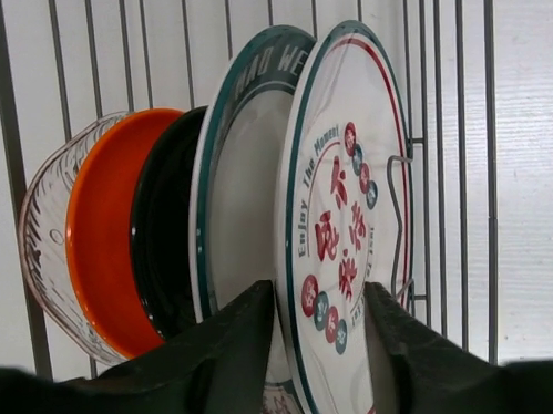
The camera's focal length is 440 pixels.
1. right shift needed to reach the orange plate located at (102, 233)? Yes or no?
No.
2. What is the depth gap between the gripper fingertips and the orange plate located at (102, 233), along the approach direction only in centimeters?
5.3 centimeters.
